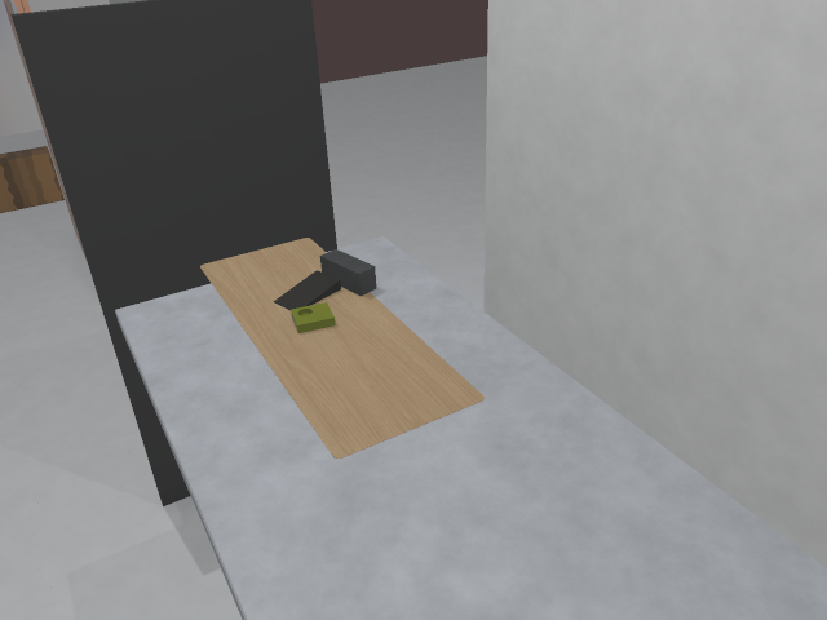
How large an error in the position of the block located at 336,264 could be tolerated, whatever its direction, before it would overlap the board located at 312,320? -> 3 inches
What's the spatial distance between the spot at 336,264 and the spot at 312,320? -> 6 inches
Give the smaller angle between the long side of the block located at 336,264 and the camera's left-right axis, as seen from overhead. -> 45°
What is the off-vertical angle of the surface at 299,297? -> 80°
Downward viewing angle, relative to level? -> 31°
